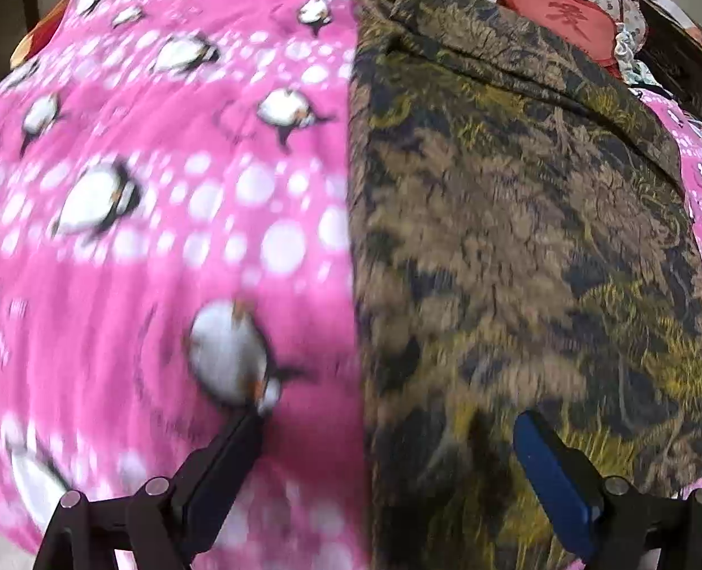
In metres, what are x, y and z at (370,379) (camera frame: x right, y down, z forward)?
(0.006, 0.032, 0.116)

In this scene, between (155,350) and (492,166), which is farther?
(492,166)

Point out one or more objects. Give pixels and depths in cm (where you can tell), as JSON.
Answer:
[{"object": "red heart cushion", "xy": [571, 11]}, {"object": "pink penguin blanket", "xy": [136, 220], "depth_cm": 13.6}]

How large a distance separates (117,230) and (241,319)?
3.04 inches

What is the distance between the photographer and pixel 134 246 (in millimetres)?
131

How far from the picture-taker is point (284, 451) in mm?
110

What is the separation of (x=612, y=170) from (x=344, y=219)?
29.5 centimetres

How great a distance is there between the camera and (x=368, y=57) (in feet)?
0.61

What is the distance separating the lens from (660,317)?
0.19m

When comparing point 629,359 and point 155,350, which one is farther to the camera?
point 629,359

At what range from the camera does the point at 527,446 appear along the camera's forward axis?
3.44 inches

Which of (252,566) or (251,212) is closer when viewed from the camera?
(252,566)

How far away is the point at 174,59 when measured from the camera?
0.616 feet

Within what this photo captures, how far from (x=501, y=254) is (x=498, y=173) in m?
0.06

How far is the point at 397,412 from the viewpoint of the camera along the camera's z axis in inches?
4.50

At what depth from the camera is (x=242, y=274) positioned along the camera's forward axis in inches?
5.26

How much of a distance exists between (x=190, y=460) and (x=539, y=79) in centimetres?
37.0

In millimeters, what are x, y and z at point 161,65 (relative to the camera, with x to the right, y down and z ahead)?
(-139, -159, 185)
